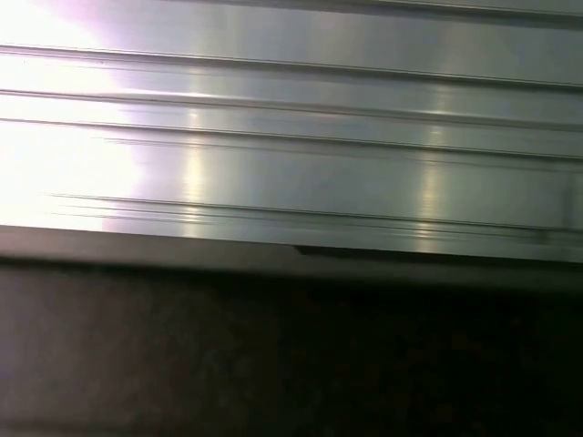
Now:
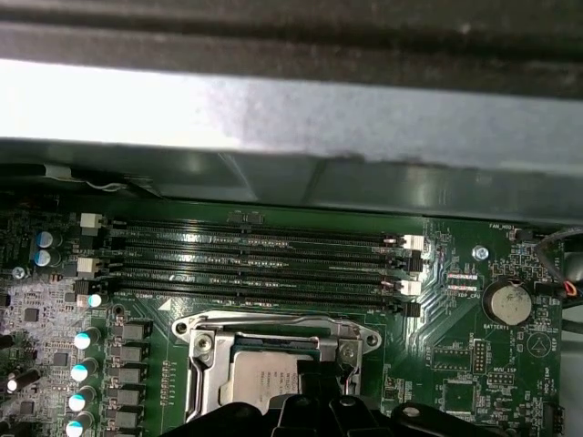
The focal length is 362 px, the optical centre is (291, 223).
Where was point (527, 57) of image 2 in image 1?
moved
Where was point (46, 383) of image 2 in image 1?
out of view
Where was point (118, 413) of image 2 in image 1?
out of view
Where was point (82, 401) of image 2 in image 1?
out of view
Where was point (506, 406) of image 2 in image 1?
out of view
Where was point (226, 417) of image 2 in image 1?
on the gripper
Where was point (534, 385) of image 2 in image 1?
out of view
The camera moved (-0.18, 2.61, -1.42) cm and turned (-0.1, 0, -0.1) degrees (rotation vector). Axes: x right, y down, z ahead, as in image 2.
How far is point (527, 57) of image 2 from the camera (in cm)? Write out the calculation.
Same point in image 1: it moved, so can't triangulate
Depth by eye ≈ 3.1 cm
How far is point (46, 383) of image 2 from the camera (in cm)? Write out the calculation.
Same point in image 1: out of view, so can't triangulate
Depth by eye ≈ 17.6 cm
